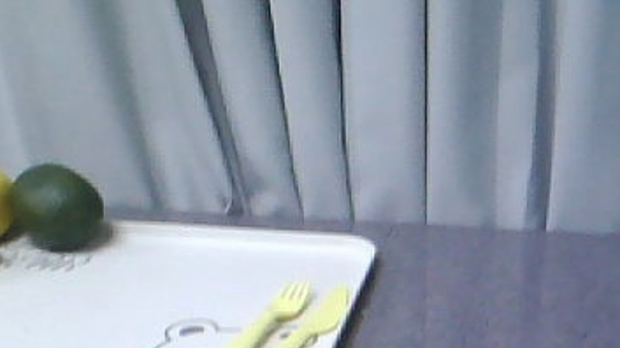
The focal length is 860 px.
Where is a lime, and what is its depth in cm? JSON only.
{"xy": [57, 206], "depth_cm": 69.7}
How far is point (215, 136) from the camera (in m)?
0.802
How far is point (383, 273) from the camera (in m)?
0.712
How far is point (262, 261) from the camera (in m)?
0.724
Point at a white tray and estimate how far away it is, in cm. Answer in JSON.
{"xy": [130, 311], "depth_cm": 62.3}
